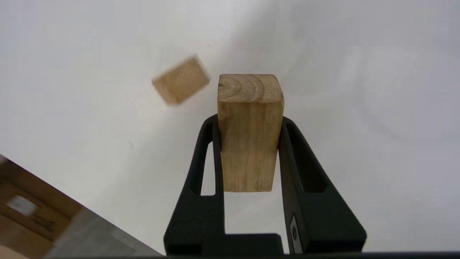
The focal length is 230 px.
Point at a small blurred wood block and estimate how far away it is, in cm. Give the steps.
Location: (181, 81)
Edge pixels: (160, 95), (204, 68)
Size in the image = √((204 − 160)² + (95 − 68)²) = 52 px
Real size ≈ 4.7 cm
Depth = focal length × real size / size in the image = 230 × 4.7 / 52 = 20.8 cm
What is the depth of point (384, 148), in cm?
20.6
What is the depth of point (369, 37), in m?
0.165
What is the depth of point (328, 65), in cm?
17.9
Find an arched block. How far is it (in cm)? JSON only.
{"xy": [249, 132], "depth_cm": 10.9}
